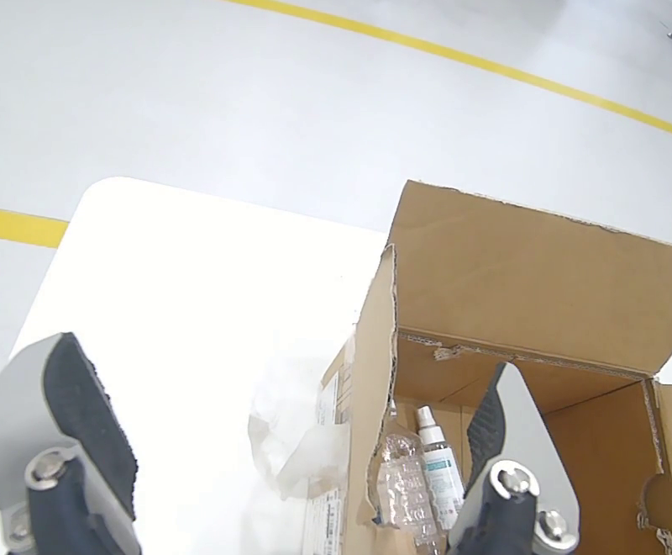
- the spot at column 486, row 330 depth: 0.37 metres
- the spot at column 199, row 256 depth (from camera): 0.53 metres
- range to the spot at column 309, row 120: 1.66 metres
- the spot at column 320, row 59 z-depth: 1.87 metres
